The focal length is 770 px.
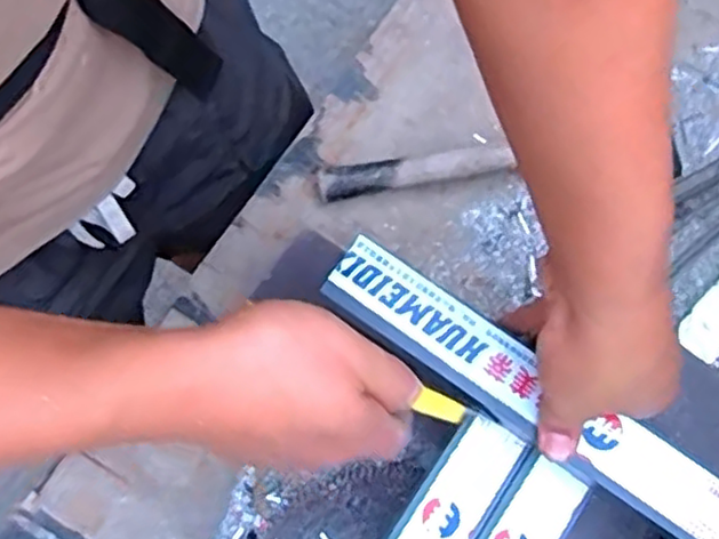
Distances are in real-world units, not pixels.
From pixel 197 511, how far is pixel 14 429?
34.7 cm

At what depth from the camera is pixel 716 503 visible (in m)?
0.429

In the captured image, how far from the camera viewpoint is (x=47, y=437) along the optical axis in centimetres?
31.6

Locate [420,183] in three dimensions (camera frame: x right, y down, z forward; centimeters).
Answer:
(5.2, -7.4, 66.2)

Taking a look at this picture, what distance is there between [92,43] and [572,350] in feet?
0.984

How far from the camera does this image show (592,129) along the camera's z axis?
28.6 centimetres

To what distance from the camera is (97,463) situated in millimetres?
632

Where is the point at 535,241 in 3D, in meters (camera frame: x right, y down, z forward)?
(0.157, -0.025, 0.680)

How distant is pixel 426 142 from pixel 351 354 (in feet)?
1.186

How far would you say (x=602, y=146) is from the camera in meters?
0.289

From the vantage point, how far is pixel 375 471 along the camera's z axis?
25.07 inches

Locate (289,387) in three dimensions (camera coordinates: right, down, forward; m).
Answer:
(-0.032, 0.054, 0.354)

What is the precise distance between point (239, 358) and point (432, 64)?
1.505 feet

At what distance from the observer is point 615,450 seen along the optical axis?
1.434 ft

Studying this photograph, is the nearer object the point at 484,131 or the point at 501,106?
the point at 501,106

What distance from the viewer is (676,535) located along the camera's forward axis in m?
0.426

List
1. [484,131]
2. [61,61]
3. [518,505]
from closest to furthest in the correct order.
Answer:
1. [61,61]
2. [518,505]
3. [484,131]

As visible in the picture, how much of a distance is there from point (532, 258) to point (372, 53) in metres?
0.237

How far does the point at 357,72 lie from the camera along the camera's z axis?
701 millimetres

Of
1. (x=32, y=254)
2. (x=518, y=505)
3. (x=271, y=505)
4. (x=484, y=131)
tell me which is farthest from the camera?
(x=484, y=131)

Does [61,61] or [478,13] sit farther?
[61,61]

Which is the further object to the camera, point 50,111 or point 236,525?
point 236,525

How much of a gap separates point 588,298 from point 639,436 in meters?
0.146
